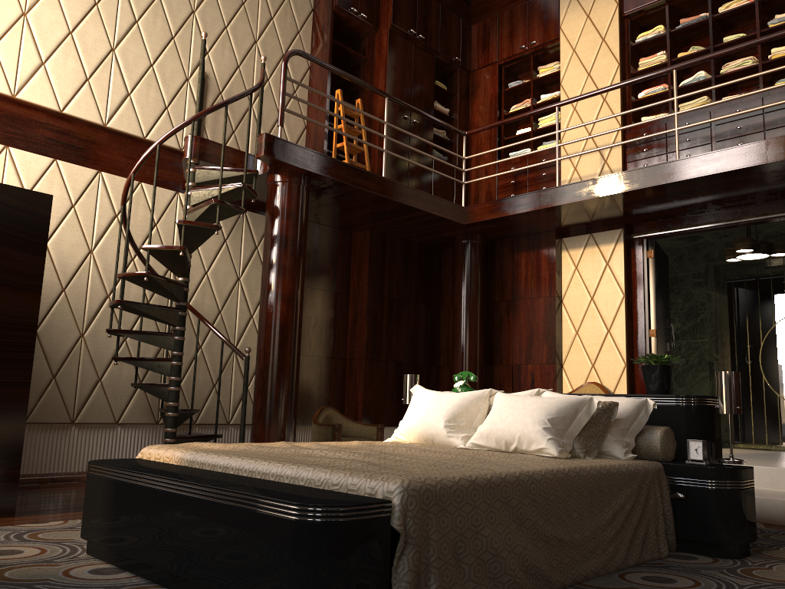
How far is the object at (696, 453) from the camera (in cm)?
286.0
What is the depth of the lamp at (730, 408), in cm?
290.3
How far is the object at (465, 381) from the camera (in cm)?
417.9
